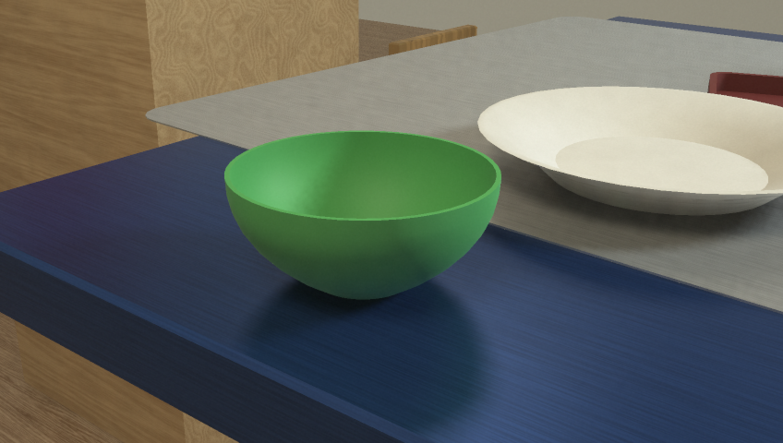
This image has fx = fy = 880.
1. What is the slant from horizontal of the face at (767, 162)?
28 degrees
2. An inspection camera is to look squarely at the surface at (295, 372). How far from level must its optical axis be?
88 degrees
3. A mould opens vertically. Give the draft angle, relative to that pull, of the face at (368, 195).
39 degrees
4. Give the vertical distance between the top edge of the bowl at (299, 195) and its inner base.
3 centimetres
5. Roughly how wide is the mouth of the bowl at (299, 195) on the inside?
8 centimetres
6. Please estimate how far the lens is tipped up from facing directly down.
68 degrees
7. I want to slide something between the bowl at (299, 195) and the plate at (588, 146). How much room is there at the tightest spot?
4 centimetres
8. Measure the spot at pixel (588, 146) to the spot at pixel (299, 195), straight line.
15 centimetres
